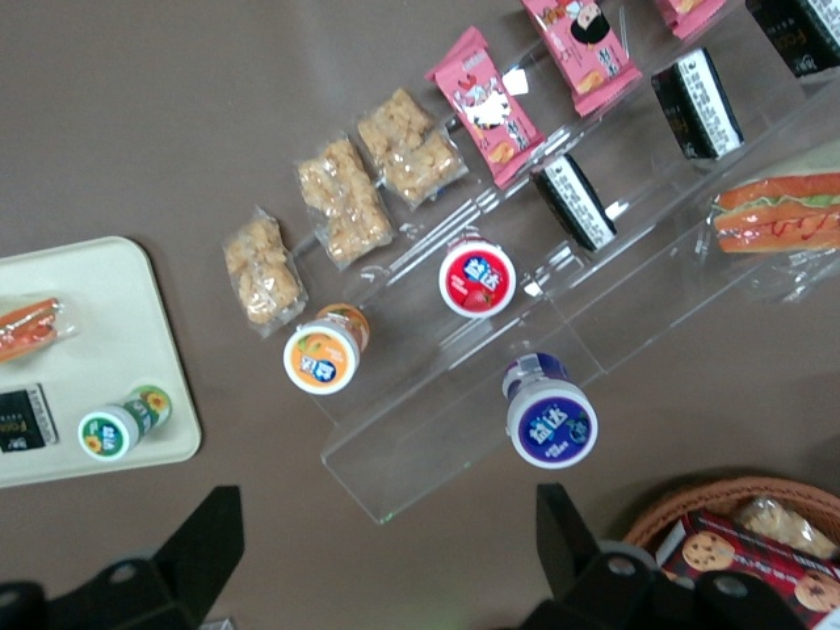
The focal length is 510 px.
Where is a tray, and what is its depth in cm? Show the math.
Location: (121, 351)
Opposite edges: (69, 245), (102, 471)
Size in the image = √((102 - 69)² + (471 - 245)²) = 228 px
Real size ≈ 27.4 cm
Depth = focal length × real size / size in the image = 510 × 27.4 / 228 = 61.3 cm
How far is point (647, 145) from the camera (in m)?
0.489
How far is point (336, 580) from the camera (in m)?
0.626
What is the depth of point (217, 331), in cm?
56.5
